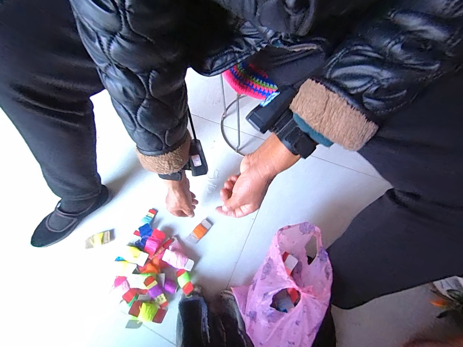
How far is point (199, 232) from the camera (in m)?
0.567
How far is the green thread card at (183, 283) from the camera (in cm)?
51.6
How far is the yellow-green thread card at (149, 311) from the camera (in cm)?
48.7
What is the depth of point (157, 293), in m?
0.494
